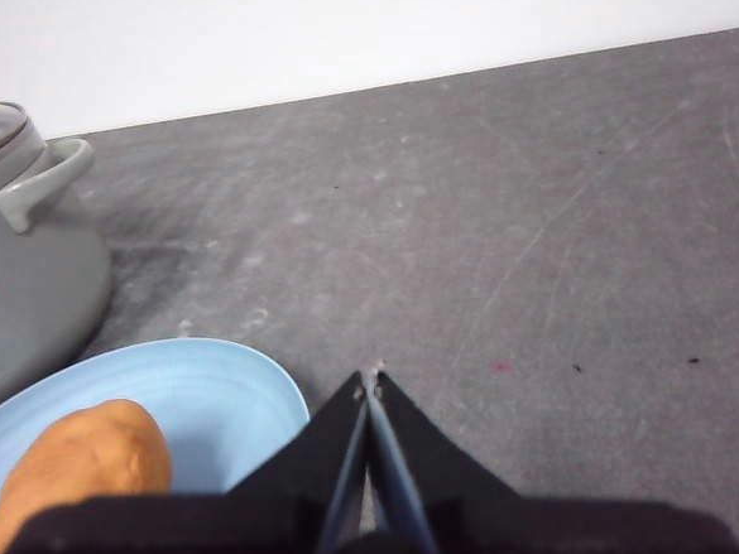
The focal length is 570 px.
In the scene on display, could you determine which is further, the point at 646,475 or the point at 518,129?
the point at 518,129

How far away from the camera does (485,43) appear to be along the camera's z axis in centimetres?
68.9

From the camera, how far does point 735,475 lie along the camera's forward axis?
222mm

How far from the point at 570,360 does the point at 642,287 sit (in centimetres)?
7.1

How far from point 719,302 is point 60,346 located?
0.367 meters

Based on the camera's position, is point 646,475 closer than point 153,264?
Yes

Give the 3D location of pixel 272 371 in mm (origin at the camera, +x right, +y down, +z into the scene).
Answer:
(-50, 49, 295)

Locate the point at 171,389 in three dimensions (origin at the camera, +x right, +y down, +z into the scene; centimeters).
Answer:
(-11.2, 6.3, 32.2)

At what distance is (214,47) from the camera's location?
73.6 centimetres

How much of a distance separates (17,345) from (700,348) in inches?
13.91

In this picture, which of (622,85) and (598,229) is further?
(622,85)

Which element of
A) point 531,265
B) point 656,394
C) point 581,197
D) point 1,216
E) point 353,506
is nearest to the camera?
point 353,506

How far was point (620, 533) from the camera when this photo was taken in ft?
0.178

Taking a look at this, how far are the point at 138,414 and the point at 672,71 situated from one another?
58.1 cm

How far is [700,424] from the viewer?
0.243 meters

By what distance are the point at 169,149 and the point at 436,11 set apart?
35.7 cm

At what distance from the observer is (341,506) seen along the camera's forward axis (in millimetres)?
90

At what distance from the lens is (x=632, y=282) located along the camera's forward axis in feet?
1.064

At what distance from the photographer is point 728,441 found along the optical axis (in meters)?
0.234

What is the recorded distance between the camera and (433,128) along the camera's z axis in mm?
579

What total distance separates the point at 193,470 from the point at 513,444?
150 millimetres

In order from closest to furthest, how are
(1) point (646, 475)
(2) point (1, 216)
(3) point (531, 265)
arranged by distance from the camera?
(1) point (646, 475) → (2) point (1, 216) → (3) point (531, 265)

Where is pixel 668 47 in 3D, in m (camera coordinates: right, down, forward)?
(0.330, -0.254, 0.631)
